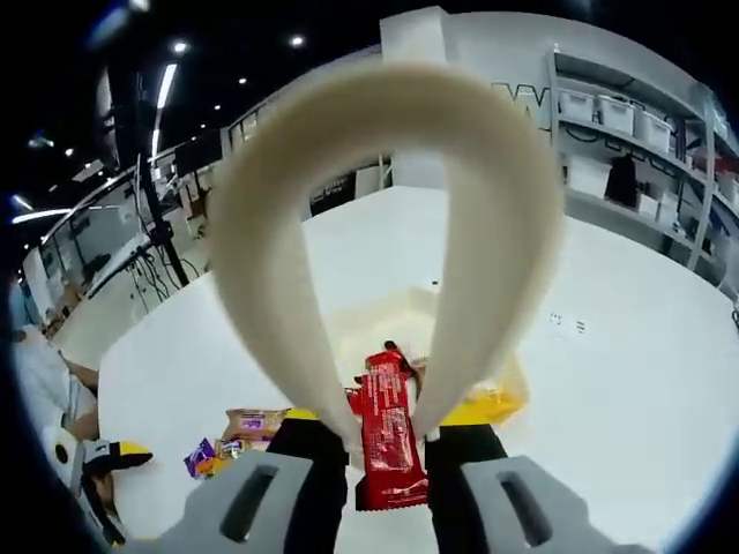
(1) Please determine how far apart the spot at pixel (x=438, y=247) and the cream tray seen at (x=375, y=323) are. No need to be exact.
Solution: Best guess: 0.24 m.
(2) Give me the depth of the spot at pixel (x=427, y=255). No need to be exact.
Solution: Approximately 0.44 m.
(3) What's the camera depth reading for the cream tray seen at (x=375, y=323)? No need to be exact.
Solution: The depth is 0.29 m.
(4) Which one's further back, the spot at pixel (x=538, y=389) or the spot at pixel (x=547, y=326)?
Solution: I'd go with the spot at pixel (x=547, y=326).
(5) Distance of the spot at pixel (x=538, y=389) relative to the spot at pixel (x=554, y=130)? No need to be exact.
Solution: roughly 2.25 m
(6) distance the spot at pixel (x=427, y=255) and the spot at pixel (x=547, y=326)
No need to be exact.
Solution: Around 0.25 m.
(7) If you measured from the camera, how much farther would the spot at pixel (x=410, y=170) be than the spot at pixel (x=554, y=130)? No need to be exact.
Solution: Roughly 1.41 m farther from the camera.
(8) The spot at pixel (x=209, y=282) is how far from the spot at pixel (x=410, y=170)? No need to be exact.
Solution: Around 2.83 m.
